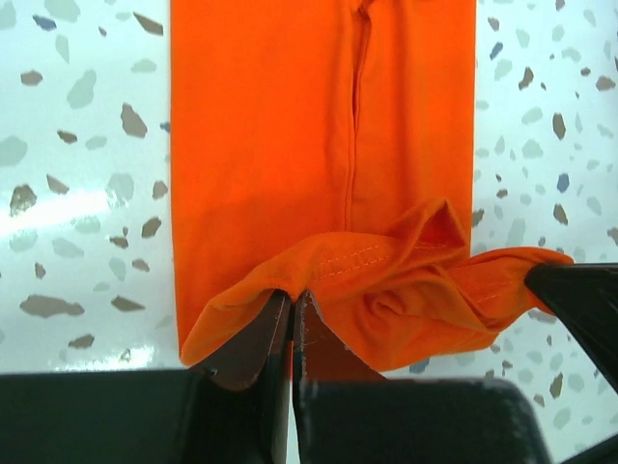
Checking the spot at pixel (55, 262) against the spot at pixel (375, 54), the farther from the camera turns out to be the spot at pixel (375, 54).
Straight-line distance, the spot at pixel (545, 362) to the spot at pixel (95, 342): 326 millimetres.
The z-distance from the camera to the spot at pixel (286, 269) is 159 millimetres.
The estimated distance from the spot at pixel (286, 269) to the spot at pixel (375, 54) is 166 millimetres.
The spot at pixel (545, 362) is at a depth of 300 millimetres.
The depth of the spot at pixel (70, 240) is 211 millimetres.
